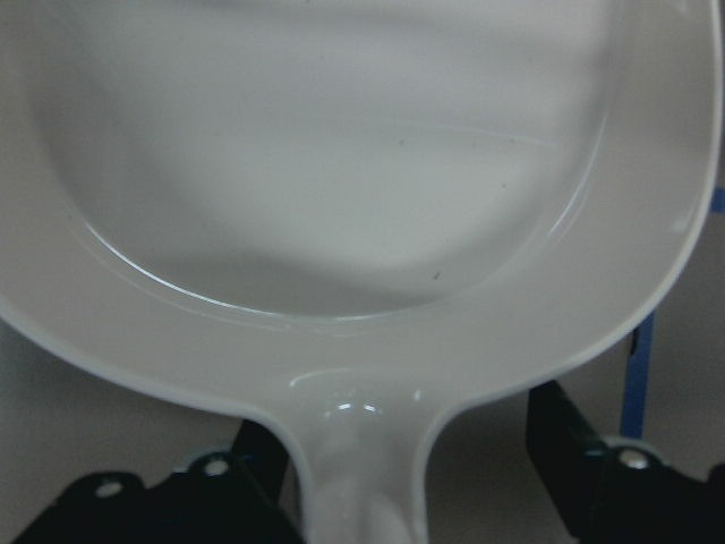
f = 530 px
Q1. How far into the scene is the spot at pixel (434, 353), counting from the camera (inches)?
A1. around 6 in

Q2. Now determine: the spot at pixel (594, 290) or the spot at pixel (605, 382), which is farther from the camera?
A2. the spot at pixel (605, 382)

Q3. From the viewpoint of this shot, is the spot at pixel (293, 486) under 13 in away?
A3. yes

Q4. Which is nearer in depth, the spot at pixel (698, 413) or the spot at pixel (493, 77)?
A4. the spot at pixel (493, 77)

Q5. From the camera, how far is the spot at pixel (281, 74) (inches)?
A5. around 7 in

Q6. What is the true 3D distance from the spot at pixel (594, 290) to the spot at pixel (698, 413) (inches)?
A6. around 4 in

